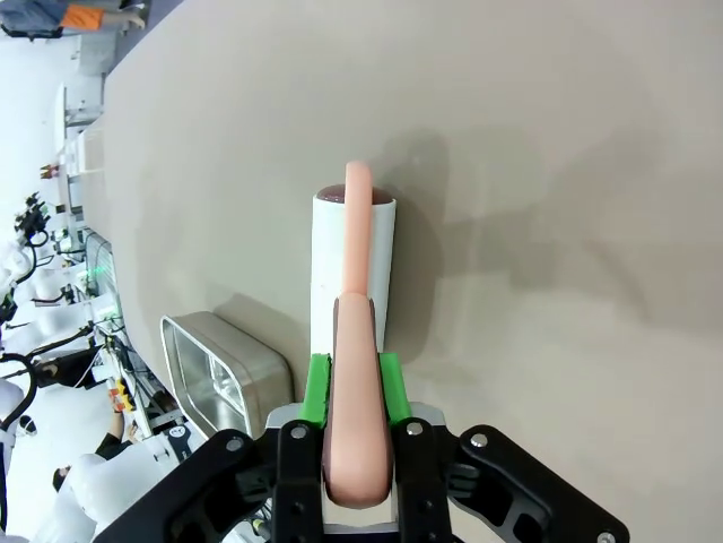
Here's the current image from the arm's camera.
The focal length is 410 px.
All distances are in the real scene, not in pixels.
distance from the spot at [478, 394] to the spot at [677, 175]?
Approximately 15.2 cm.

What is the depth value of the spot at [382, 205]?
Approximately 19.4 cm.

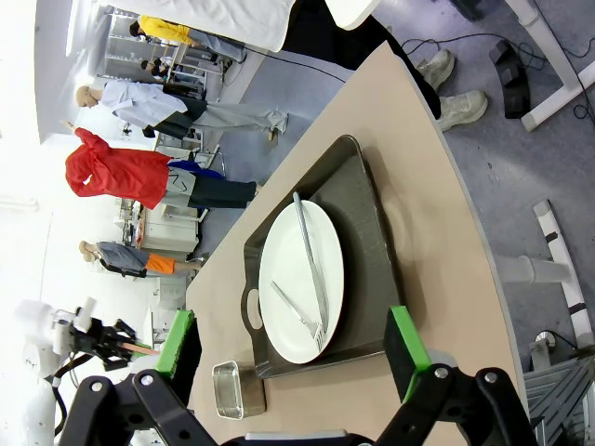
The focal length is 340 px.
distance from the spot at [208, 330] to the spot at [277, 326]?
Approximately 50.2 cm.

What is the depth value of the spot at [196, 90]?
Approximately 422.2 cm.

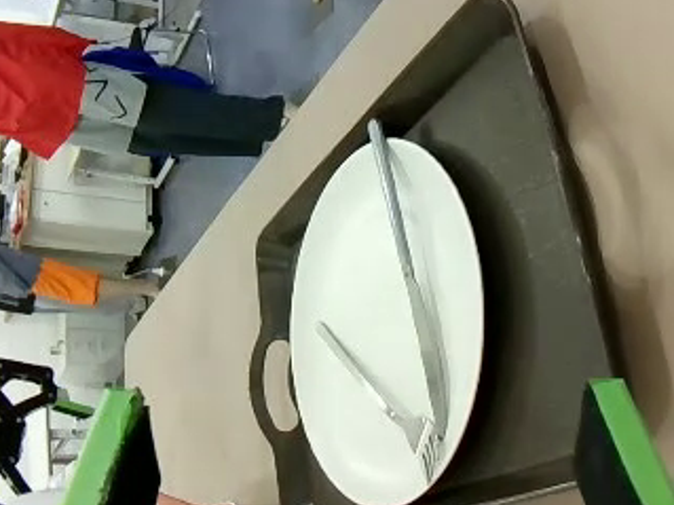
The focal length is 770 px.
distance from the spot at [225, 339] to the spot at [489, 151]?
Approximately 48.8 cm.

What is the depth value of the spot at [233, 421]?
Approximately 82.5 cm.

